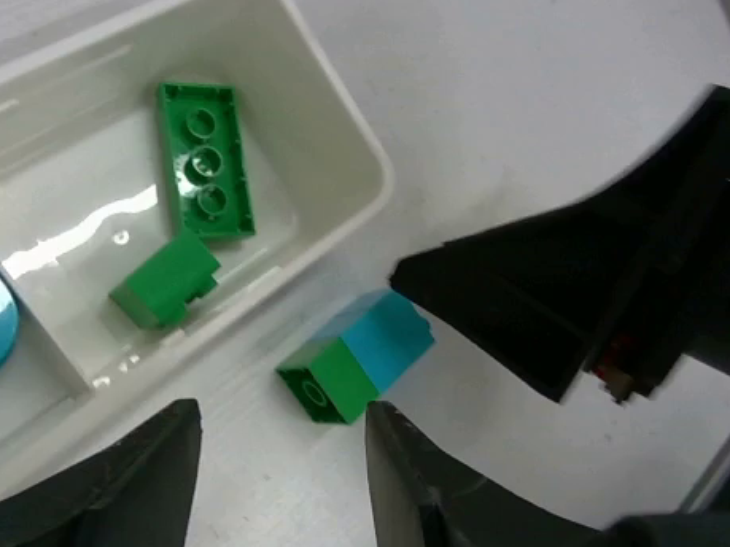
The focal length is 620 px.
[request] Suppose someone exchanges the positions of the green lego at (201, 129) and the cyan-and-green brick at (355, 356); where would the green lego at (201, 129) sit relative to the cyan-and-green brick at (355, 356) in the photo, left or right?
[reply] Right.
[request] If the photo is cropped starting at the upper edge, would the green lego at (201, 129) be removed before the cyan-and-green brick at (355, 356)?
[reply] Yes.
[request] If you pull the green lego at (201, 129) toward the centre of the photo, on which side of it are you, left or right?
[reply] Right.
[request] Sweeping your gaze down the frame from its upper edge, which would you notice first, the green lego at (201, 129) or the cyan-and-green brick at (355, 356)?
[reply] The green lego.
